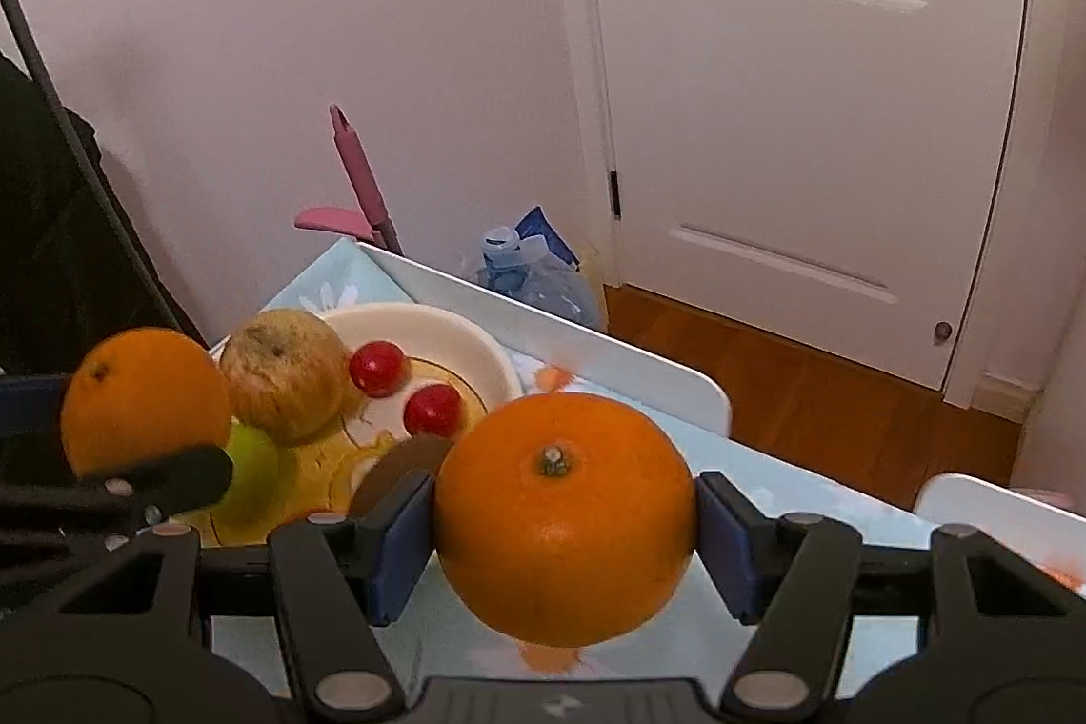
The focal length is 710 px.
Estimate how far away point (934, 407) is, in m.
1.277
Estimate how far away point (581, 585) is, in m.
0.114
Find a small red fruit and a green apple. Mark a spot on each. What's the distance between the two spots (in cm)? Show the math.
Small red fruit: at (377, 369), depth ≈ 39.1 cm
Green apple: at (255, 454), depth ≈ 32.6 cm
Gap across the image ≈ 6.2 cm
Depth gap = 39.1 − 32.6 = 6.5 cm
Distance = √(gap across the image² + depth gap²) = √(6.2² + 6.5²) = 9.0 cm
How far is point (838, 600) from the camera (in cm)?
7.2
